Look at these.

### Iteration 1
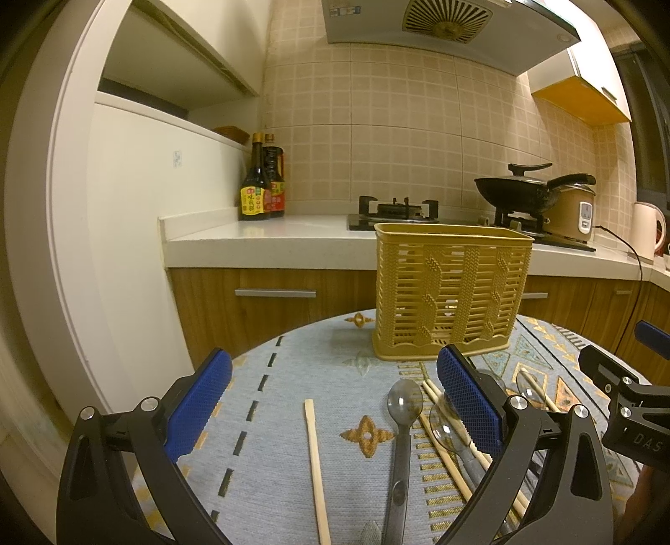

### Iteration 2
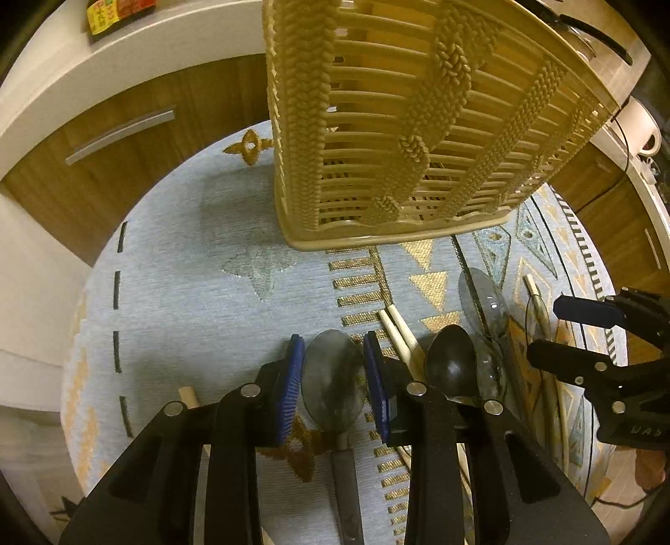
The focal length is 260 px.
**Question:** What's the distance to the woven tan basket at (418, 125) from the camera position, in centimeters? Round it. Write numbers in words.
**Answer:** six centimetres

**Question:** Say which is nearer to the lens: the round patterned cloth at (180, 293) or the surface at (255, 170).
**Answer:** the round patterned cloth at (180, 293)

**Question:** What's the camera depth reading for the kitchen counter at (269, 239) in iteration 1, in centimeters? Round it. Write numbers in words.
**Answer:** thirty-nine centimetres

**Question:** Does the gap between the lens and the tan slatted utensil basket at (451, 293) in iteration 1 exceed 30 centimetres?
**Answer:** no

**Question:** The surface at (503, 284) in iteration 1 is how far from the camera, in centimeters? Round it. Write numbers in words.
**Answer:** twenty-four centimetres

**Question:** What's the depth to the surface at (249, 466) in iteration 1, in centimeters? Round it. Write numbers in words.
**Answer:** fifteen centimetres

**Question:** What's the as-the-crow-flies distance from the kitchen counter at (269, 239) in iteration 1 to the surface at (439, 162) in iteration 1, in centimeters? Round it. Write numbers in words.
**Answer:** seventy-eight centimetres

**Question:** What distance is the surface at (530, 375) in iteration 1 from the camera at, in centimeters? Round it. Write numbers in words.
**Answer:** twenty-one centimetres

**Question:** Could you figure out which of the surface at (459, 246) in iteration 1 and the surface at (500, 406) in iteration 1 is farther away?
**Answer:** the surface at (459, 246) in iteration 1

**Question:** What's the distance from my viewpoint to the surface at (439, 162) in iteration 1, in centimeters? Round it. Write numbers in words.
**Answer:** eighty-six centimetres

